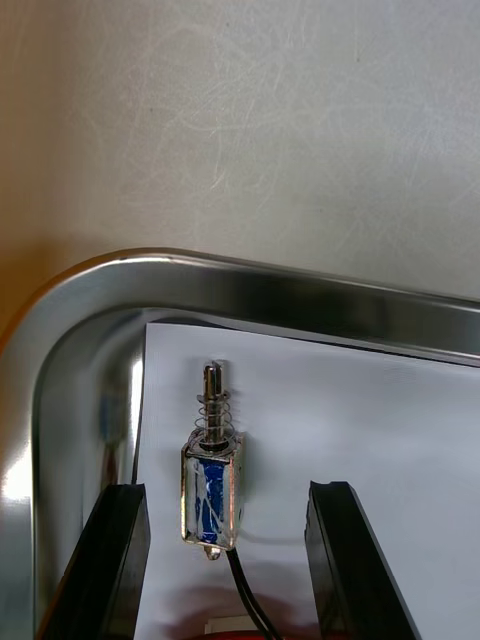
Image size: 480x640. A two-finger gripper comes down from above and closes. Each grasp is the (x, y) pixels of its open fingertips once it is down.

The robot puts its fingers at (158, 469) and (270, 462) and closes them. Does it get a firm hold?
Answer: Yes

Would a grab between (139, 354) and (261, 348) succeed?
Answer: No

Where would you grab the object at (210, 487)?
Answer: [[148, 463], [282, 465]]

